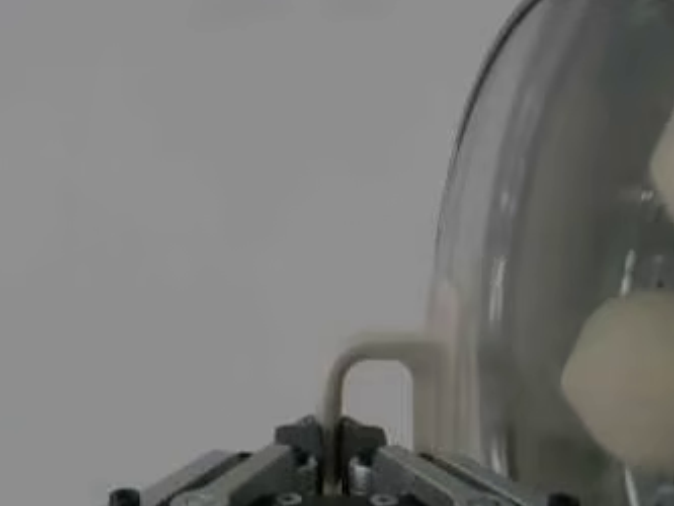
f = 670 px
Prompt: what's the real distance the surface at column 25, row 474 to the surface at column 434, row 187
(Unit: cm)
Response: 41.4

Prompt: what's the real distance the surface at column 120, row 223 to the surface at column 217, row 314
(Unit: cm)
Response: 11.1

Prompt: what's the real distance the surface at column 132, row 284 to the surface at column 288, row 213
(Unit: cm)
Response: 14.2

Prompt: In this photo, does the surface at column 217, row 314 lie less than 40cm from the point the shot was taken from? True or false?
Response: false

Prompt: How far is the surface at column 25, row 474 from where the picture was taken? (Unit: cm)
Response: 52.1

